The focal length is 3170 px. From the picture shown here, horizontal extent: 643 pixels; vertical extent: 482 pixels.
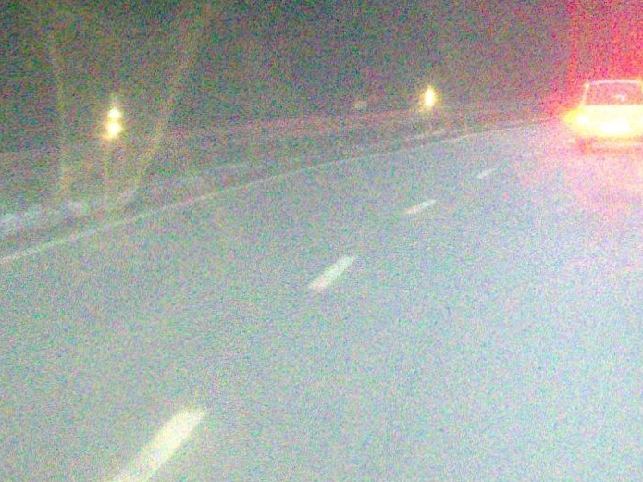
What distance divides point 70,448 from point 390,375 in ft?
11.4

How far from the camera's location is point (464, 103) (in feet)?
256

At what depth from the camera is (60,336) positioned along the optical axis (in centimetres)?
1844

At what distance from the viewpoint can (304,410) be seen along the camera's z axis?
14.6 metres

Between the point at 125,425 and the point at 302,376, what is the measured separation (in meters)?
2.70

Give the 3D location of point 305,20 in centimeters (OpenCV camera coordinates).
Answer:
(-32, -439, 6375)

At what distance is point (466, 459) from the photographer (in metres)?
12.6

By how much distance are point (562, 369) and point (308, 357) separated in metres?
1.49

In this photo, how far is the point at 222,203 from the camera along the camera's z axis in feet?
128

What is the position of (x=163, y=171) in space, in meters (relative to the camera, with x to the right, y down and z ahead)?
(-1.93, -0.84, 38.72)

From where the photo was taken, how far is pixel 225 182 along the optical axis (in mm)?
38757

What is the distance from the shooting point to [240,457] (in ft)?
42.0

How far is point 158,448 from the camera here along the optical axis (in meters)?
13.0

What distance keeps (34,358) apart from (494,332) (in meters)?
3.24

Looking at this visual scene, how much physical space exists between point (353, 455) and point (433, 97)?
65545 millimetres

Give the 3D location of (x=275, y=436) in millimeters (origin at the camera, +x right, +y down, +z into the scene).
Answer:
(-195, 822, 13498)

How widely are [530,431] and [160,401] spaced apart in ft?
7.27

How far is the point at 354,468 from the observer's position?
40.7 feet
